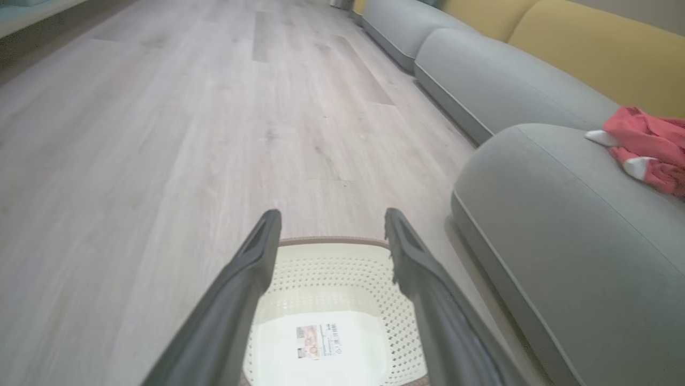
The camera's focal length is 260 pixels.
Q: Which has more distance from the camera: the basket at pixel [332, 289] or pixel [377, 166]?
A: Pixel [377, 166] is farther.
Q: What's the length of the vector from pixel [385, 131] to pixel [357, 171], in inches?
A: The distance is about 13.9 inches.
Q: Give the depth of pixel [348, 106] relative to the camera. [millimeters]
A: 1267 millimeters, roughly.
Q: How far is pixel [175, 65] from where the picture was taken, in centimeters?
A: It's about 117.0 centimeters away.
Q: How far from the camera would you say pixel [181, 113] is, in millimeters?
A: That's 913 millimeters.
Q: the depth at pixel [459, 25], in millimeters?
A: The depth is 1767 millimeters.
